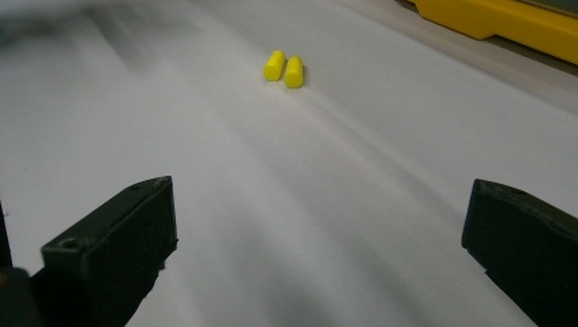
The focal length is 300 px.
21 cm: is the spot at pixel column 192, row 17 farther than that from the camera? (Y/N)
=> Y.
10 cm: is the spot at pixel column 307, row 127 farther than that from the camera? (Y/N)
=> Y.
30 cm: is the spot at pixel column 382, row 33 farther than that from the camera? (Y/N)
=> N.
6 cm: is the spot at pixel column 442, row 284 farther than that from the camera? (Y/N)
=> Y.
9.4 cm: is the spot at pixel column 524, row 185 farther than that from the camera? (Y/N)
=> Y.
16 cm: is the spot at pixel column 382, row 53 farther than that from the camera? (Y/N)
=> Y.
